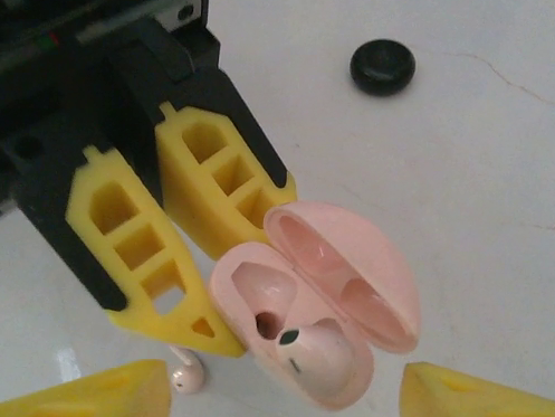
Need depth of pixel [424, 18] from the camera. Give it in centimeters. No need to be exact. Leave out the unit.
38
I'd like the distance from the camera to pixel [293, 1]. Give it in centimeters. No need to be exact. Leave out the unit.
40
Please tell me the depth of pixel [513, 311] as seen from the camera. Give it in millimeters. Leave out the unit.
249
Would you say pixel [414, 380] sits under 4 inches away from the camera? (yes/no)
yes
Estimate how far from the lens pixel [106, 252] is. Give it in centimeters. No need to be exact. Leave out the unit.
10
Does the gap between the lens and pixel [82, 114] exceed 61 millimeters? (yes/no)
yes
